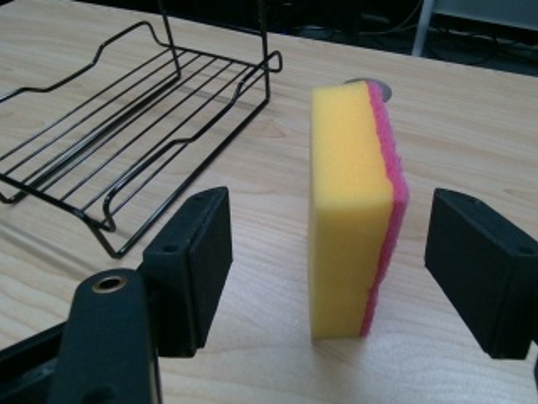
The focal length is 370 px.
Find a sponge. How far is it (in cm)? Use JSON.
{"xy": [358, 186], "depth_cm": 12.0}
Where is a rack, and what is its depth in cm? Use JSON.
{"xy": [126, 128], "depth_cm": 32.3}
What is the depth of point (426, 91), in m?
0.348
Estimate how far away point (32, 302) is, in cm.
21.3
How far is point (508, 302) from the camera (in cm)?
7.3
